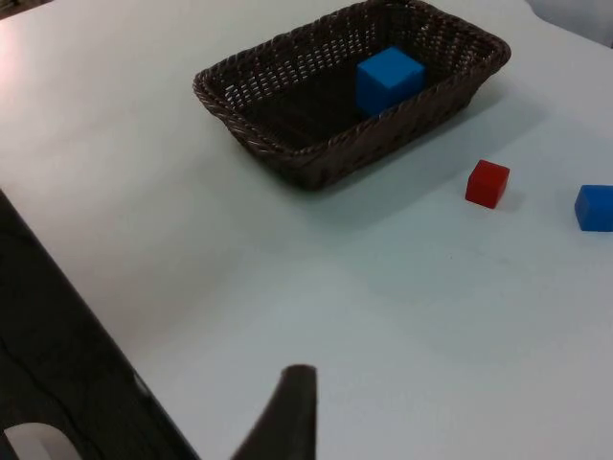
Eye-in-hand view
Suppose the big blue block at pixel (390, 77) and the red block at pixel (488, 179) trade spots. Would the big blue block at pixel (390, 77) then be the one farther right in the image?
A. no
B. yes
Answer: B.
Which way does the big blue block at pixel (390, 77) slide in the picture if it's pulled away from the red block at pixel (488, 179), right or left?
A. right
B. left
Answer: B.
